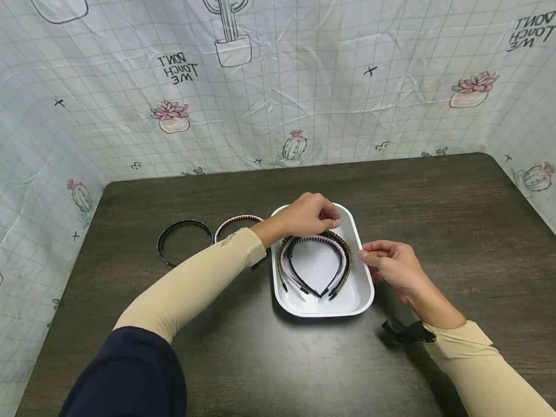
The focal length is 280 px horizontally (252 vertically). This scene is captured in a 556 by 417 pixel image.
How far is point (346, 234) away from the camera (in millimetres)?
579

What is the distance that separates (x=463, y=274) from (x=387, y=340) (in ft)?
0.677

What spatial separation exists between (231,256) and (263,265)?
0.615ft

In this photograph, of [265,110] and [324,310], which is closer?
[324,310]

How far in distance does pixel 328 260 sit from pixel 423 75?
430 millimetres

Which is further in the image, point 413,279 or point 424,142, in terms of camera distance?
point 424,142

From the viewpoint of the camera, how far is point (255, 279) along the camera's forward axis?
1.816 feet

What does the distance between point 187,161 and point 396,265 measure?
53.5 centimetres

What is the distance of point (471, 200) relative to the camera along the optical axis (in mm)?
657

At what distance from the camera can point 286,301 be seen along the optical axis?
0.508m

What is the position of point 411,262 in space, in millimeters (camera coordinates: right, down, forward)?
(204, 93, 449)

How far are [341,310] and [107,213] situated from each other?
59.0 cm

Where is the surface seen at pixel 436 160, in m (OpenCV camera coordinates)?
(0.396, -0.133, 0.738)

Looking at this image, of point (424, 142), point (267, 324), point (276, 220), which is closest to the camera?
point (276, 220)

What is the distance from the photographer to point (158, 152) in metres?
0.662

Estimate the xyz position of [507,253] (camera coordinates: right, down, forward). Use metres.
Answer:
(0.442, 0.098, 0.581)

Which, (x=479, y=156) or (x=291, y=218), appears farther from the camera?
(x=479, y=156)

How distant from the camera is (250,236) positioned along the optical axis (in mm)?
420

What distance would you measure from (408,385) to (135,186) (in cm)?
74.1

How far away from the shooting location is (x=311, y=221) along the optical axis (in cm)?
46.3

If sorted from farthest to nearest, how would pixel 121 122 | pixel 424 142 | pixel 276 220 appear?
1. pixel 424 142
2. pixel 121 122
3. pixel 276 220

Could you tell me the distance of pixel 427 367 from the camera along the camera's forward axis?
463 millimetres

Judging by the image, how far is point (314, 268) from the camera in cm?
57.5
